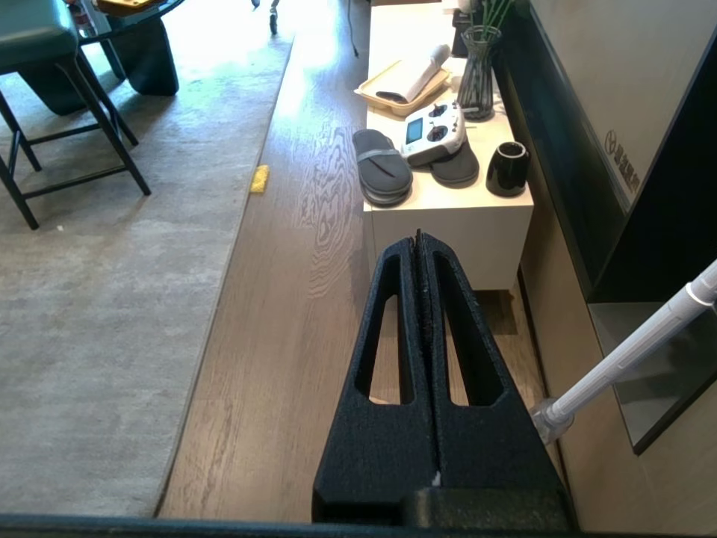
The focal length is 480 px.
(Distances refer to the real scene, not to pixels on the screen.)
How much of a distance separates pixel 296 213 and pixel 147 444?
86.4cm

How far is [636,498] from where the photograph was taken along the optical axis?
74.0 centimetres

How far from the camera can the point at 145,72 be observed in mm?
2192

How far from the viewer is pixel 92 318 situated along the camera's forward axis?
1.440m

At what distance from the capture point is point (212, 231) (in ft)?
5.441

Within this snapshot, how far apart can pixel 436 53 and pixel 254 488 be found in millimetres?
1250

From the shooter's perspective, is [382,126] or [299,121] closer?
[382,126]

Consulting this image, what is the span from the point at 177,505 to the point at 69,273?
35.15 inches

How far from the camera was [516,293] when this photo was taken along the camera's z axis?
140.6 centimetres

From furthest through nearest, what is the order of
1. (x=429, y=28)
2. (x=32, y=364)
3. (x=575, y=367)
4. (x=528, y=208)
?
(x=429, y=28), (x=32, y=364), (x=528, y=208), (x=575, y=367)

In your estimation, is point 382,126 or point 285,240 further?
point 285,240

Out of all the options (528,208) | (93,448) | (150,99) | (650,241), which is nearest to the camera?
(650,241)

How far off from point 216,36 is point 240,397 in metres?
2.291

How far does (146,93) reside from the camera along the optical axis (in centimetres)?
231.5

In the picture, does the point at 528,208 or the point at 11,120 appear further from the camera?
the point at 11,120

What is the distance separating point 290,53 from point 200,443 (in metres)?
2.083

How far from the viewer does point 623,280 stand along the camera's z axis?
2.784 feet

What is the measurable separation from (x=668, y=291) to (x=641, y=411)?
0.242 m

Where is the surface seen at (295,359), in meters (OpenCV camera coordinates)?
(-0.172, 0.243, 1.296)

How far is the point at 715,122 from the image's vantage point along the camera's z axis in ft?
2.026

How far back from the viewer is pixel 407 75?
1327mm

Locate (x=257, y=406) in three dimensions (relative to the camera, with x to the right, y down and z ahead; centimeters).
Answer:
(-25.7, 34.6, 121.5)

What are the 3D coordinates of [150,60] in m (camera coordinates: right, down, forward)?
(-0.921, -0.920, 2.132)
